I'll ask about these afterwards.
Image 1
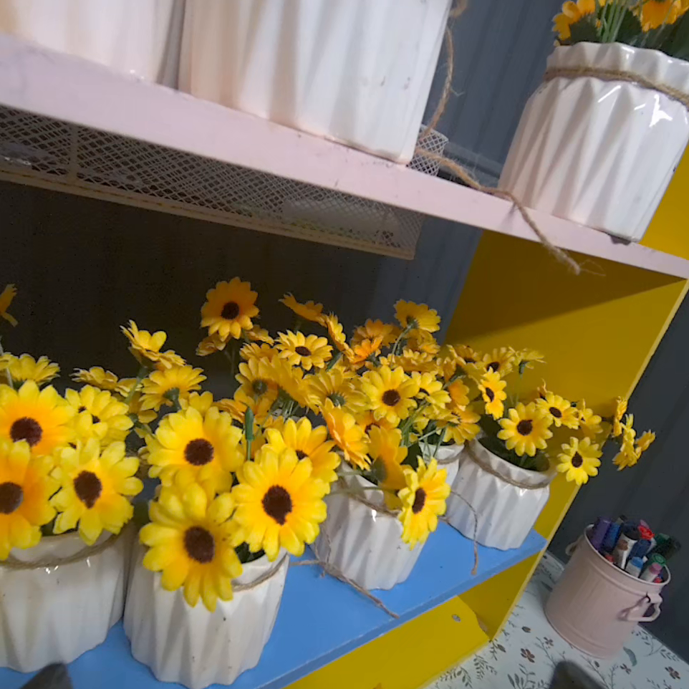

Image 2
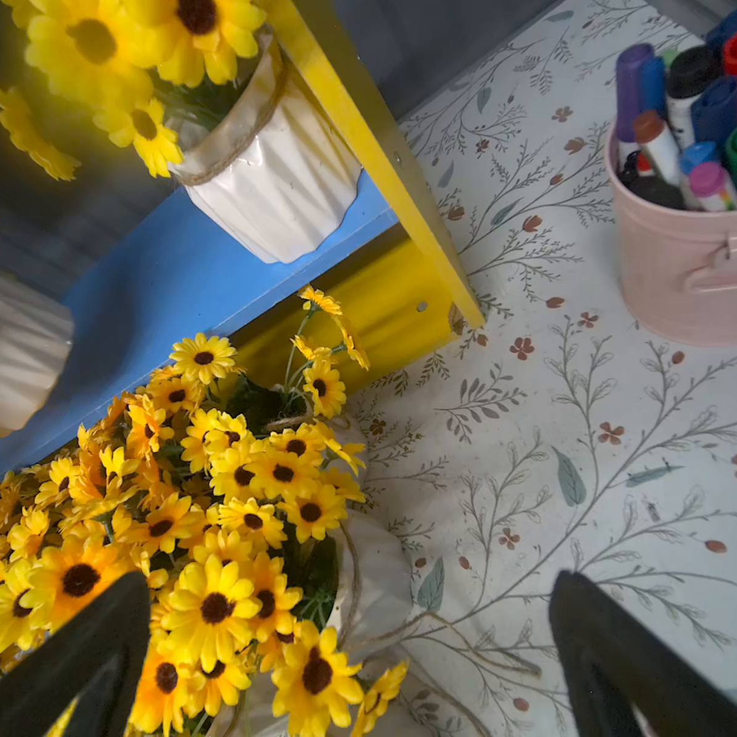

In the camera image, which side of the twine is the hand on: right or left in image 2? right
